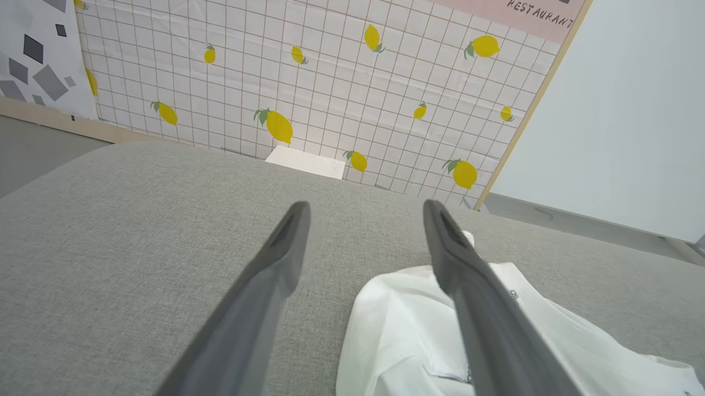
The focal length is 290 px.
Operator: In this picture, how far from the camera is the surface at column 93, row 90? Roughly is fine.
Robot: The depth is 82 cm.
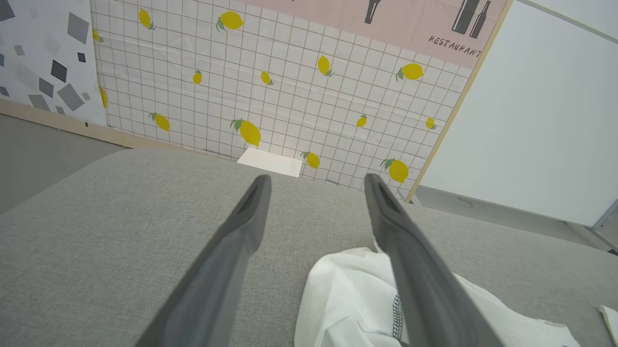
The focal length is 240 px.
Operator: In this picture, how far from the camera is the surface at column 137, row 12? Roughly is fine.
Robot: The depth is 73 cm.
